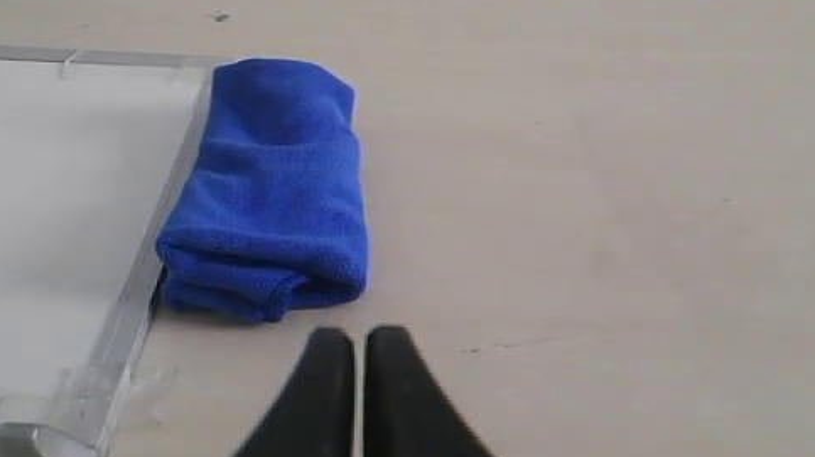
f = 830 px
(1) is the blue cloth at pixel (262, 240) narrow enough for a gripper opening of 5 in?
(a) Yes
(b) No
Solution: (a)
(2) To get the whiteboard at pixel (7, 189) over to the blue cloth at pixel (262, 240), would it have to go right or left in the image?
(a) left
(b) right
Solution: (b)
